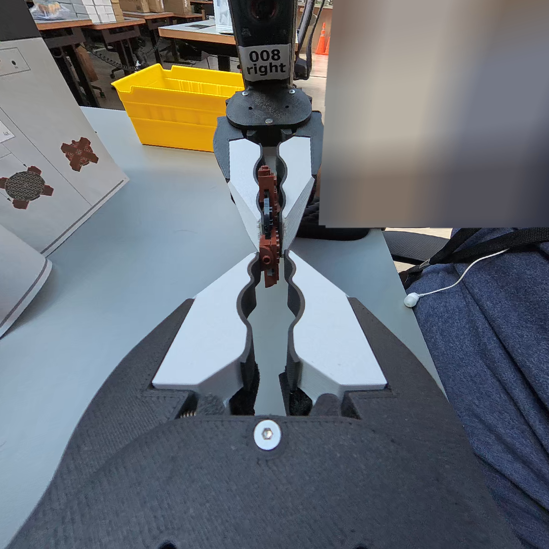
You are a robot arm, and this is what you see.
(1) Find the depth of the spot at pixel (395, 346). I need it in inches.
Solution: 2.9
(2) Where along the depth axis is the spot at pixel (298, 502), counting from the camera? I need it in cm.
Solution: 4.1
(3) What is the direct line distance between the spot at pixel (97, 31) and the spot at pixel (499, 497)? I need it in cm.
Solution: 374.1
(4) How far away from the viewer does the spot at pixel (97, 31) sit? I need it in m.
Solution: 2.218
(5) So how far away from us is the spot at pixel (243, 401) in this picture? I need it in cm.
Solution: 19.2
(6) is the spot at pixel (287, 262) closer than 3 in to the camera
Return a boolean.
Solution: False
